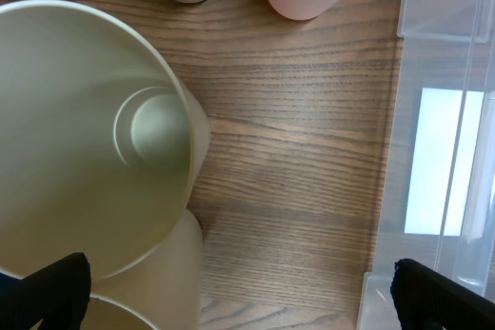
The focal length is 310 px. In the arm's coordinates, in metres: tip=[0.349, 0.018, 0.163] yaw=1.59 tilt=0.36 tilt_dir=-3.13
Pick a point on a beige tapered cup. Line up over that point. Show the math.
Beige tapered cup: at (74, 134)
Spot straight below the gripper: (241, 180)
Offset right in the image: about -0.100 m
Offset up in the image: about 0.039 m
Image right, in the arm's axes = (cos(yaw), sin(yaw)) = (cos(1.59), sin(1.59)) = (-0.019, 1.000)
Image up, in the arm's axes = (-sin(yaw), cos(yaw)) = (-1.000, -0.019)
Move = offset right * image right + offset up * image up = -0.100 * (-0.019, 1.000) + 0.039 * (-1.000, -0.019) = (-0.037, -0.101) m
Goal = tip + move = (0.349, 0.018) + (-0.037, -0.101) = (0.312, -0.083) m
Length of the move = sqrt((-0.037)^2 + (-0.101)^2) = 0.108 m
Lined up before the move (within 0.02 m)? 0.108 >= 0.02, so no
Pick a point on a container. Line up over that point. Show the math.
Container: at (464, 212)
Spot straight below the gripper: (241, 180)
Offset right in the image: about 0.193 m
Offset up in the image: about -0.026 m
Image right, in the arm's axes = (cos(yaw), sin(yaw)) = (cos(1.59), sin(1.59)) = (-0.019, 1.000)
Image up, in the arm's axes = (-sin(yaw), cos(yaw)) = (-1.000, -0.019)
Move = offset right * image right + offset up * image up = 0.193 * (-0.019, 1.000) + (-0.026) * (-1.000, -0.019) = (0.022, 0.193) m
Goal = tip + move = (0.349, 0.018) + (0.022, 0.193) = (0.371, 0.211) m
Length of the move = sqrt(0.022^2 + 0.193^2) = 0.194 m
Lined up before the move (within 0.02 m)? 0.194 >= 0.02, so no
